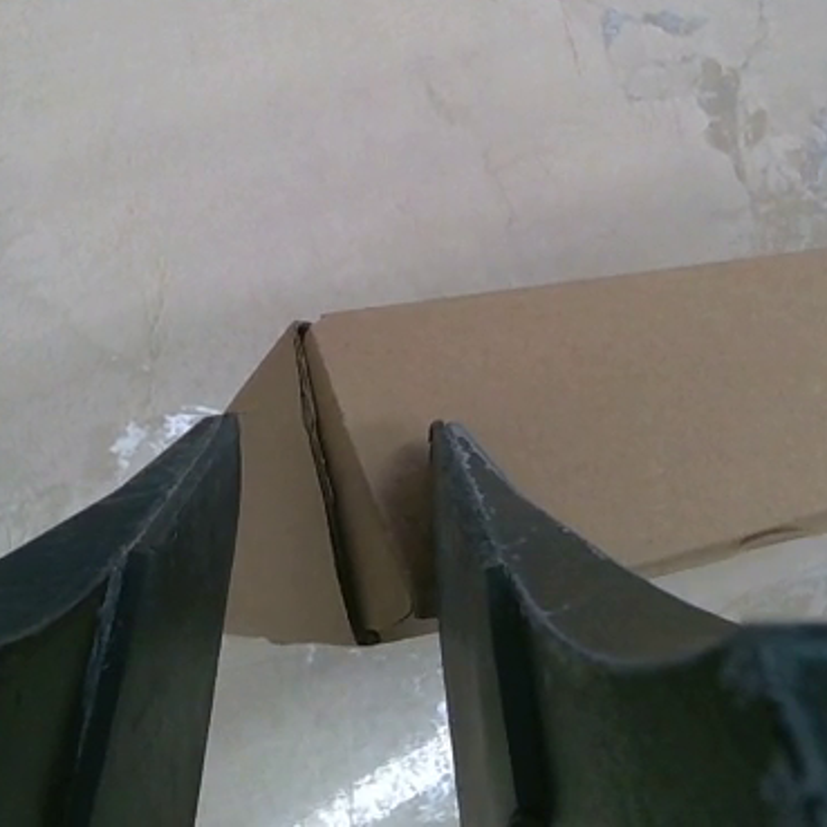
- camera-to-cardboard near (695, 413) distance: 17.3cm
- the cardboard lateral displacement relative to the gripper: right by 7.1cm
